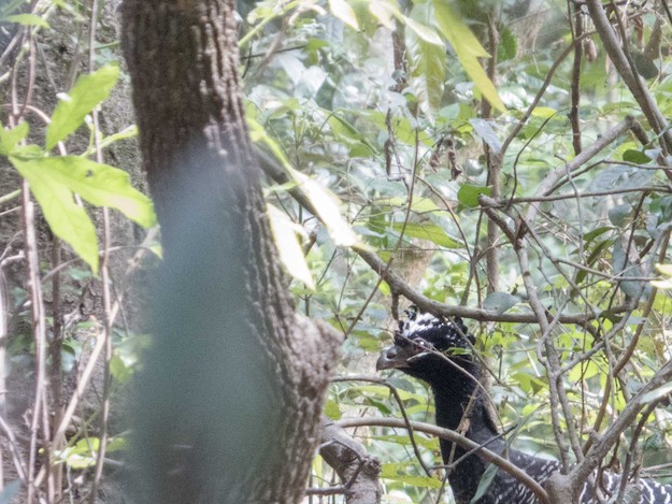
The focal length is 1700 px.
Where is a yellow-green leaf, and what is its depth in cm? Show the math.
Position in the image: (61, 209)
Edge pixels: (25, 159), (97, 270)
Size in pixels = sqrt((97 - 25)^2 + (270 - 159)^2) = 132 px
Actual size: about 10.7 cm
Depth = focal length * actual size / size in pixels = 1700 * 10.7 / 132 = 137.8 cm
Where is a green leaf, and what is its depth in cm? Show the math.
Position in the image: (84, 185)
Edge pixels: (11, 160), (149, 226)
Size in pixels = sqrt((149 - 11)^2 + (226 - 160)^2) = 153 px
Actual size: about 12.4 cm
Depth = focal length * actual size / size in pixels = 1700 * 12.4 / 153 = 137.8 cm
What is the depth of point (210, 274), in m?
1.40
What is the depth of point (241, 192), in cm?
138.2
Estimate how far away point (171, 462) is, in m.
1.45
